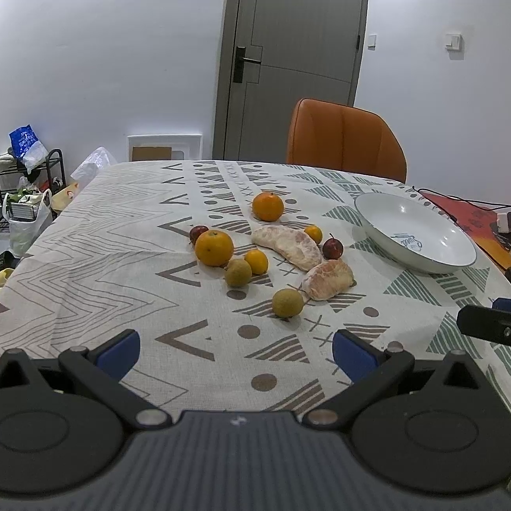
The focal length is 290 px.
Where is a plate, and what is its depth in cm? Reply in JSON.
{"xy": [410, 231], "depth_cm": 41.8}
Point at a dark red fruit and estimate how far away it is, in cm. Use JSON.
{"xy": [198, 229], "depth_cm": 32.3}
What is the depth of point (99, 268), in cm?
27.7
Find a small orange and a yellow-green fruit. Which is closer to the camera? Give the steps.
Small orange: pixel (268, 206), depth ≈ 38.3 cm
Yellow-green fruit: pixel (287, 302), depth ≈ 24.5 cm
Comparison: 24.5 < 38.3
Answer: yellow-green fruit
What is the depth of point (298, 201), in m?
0.446
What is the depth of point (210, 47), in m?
1.356
